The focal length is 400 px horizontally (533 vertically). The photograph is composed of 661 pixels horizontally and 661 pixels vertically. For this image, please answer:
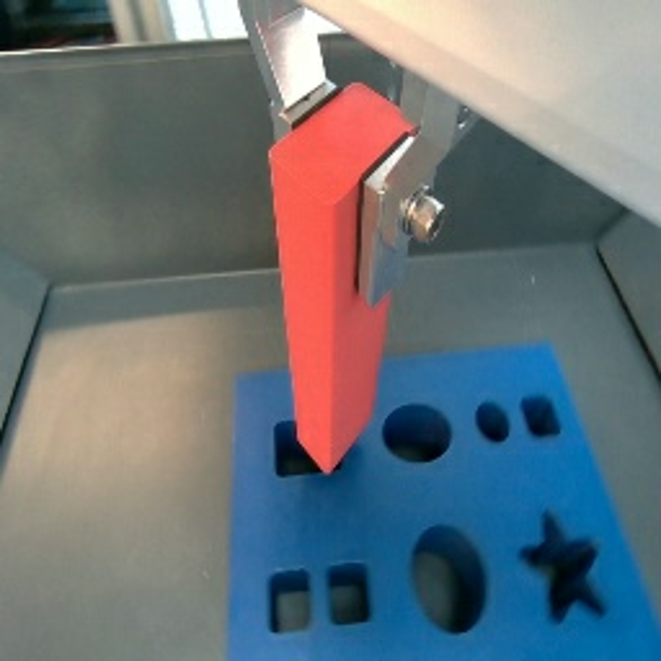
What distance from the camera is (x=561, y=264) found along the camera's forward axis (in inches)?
15.51

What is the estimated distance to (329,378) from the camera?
0.163 m

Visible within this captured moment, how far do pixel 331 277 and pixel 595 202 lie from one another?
37.2 centimetres

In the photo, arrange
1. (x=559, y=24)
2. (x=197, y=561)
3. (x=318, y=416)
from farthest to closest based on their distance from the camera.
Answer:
(x=197, y=561), (x=318, y=416), (x=559, y=24)

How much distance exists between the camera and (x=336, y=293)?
134 mm

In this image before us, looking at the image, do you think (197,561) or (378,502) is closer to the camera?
(378,502)

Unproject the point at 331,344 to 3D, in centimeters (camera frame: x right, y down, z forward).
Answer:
(0.3, 0.4, 14.9)

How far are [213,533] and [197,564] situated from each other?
0.018 m

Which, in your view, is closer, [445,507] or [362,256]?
[362,256]

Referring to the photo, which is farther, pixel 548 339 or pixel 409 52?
pixel 548 339

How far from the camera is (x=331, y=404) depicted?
17.5 centimetres

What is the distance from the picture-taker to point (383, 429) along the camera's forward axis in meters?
0.270

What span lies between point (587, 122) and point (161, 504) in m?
0.302

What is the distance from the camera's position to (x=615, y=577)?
0.223 metres

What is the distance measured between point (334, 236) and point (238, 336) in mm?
253

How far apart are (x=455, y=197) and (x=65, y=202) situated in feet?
1.131

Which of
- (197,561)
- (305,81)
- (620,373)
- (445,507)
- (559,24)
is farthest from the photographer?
(620,373)

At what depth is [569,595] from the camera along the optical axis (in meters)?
0.228

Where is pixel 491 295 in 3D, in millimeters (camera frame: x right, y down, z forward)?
(158, -24, 377)

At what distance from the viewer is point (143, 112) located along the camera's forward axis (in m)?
0.313

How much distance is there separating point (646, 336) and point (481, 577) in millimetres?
244

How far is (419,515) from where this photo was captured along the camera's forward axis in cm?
23.9

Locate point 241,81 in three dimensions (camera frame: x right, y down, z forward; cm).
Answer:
(-6.3, -14.5, 31.1)
